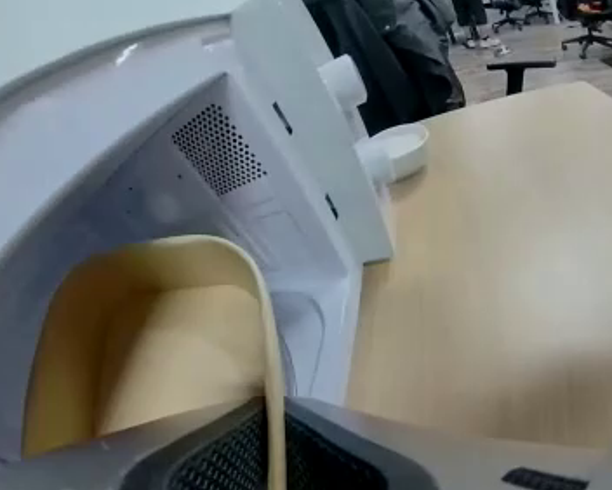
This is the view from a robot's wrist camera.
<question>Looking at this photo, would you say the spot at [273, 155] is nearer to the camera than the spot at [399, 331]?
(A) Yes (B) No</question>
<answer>(A)</answer>
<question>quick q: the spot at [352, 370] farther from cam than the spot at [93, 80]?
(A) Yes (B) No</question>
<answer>(A)</answer>
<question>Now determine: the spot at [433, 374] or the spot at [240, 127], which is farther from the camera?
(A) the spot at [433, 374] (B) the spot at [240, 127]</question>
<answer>(A)</answer>
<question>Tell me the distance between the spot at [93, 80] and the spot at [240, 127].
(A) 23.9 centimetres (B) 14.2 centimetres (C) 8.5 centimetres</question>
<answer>(C)</answer>
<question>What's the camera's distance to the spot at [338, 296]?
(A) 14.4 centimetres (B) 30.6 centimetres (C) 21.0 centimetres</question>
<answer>(C)</answer>
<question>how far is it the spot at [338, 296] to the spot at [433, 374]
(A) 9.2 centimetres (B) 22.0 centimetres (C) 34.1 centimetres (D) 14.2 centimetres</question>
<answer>(A)</answer>
